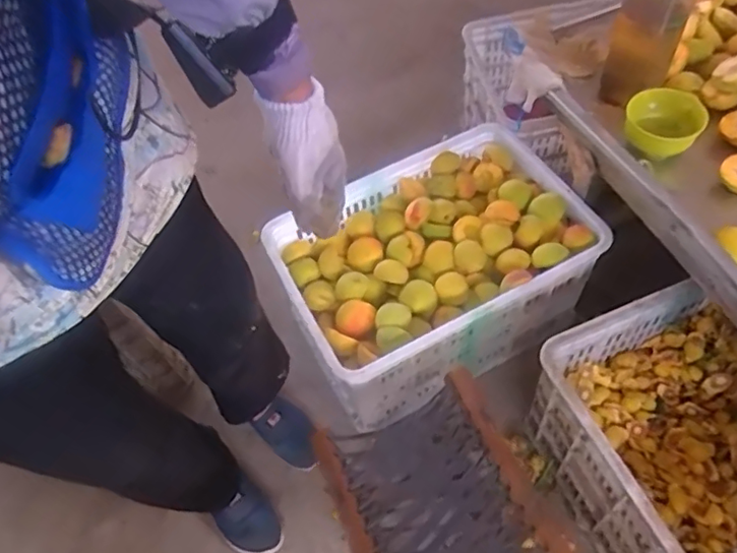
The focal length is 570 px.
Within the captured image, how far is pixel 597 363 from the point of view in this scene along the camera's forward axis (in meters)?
0.957

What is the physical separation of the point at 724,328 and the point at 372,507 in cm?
63.5

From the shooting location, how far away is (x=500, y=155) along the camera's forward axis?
109.3 centimetres

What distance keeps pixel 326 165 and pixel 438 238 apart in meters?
0.540

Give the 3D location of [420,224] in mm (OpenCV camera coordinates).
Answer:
(93, -94, 1029)

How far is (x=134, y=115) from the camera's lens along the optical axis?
51.0 cm

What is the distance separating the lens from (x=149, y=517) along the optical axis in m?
1.021

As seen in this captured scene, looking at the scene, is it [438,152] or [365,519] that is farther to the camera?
[438,152]

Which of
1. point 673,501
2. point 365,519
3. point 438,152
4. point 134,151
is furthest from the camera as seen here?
point 438,152

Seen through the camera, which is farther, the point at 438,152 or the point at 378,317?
the point at 438,152

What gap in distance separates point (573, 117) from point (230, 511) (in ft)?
2.820

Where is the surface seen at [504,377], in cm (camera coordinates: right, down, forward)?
(26.2, 19.4, 110.1)

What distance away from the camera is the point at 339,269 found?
3.394 feet

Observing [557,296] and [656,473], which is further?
[557,296]

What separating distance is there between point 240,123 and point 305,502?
75.3 cm

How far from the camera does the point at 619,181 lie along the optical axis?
86.1 centimetres

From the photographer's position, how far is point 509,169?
1.082m

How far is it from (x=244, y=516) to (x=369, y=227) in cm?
55.8

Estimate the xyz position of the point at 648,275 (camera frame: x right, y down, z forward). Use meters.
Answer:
(0.575, -0.001, 1.178)

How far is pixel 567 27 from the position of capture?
1.016m

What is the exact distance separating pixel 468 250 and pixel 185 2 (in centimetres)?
70.2

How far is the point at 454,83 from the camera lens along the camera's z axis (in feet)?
5.080

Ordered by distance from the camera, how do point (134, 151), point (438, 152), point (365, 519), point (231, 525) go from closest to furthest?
point (134, 151) < point (365, 519) < point (231, 525) < point (438, 152)
